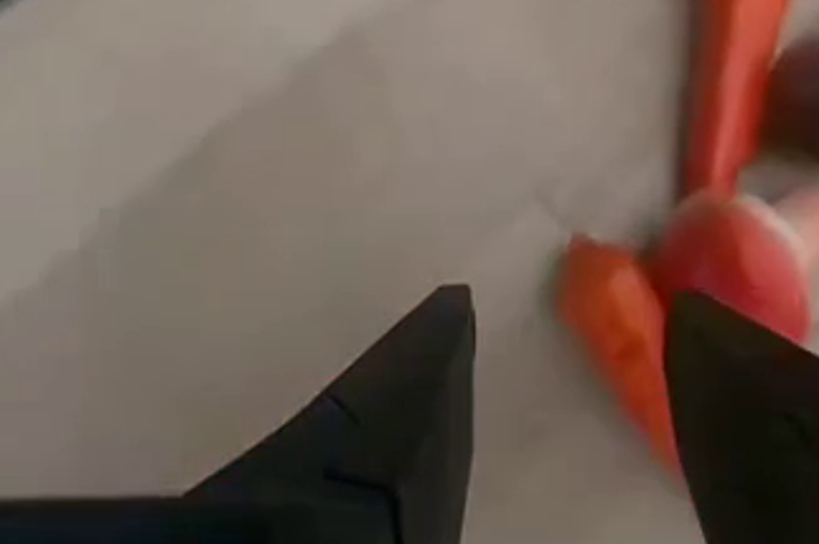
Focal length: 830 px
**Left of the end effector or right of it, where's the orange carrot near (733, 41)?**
From what I can see, right.

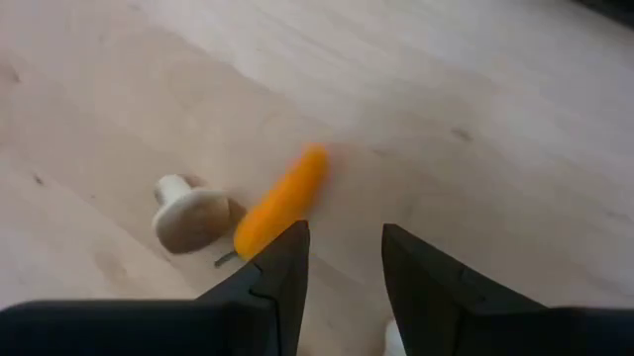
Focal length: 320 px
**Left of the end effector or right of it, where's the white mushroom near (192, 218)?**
From what I can see, left.

